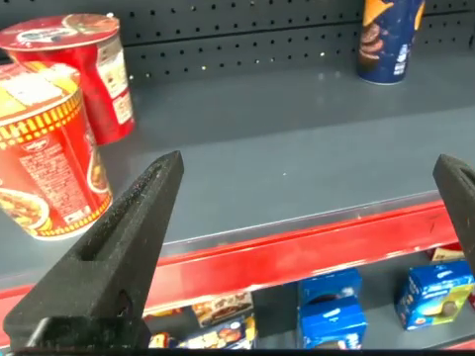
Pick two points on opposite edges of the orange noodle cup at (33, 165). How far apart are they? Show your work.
True size ≈ 12.2 cm
Edges: (5, 65), (54, 239)
Size in pixels = sqrt((54 - 5)^2 + (239 - 65)^2) = 181 px
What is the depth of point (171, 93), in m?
0.400
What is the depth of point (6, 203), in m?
0.200
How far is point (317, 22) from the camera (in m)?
0.429
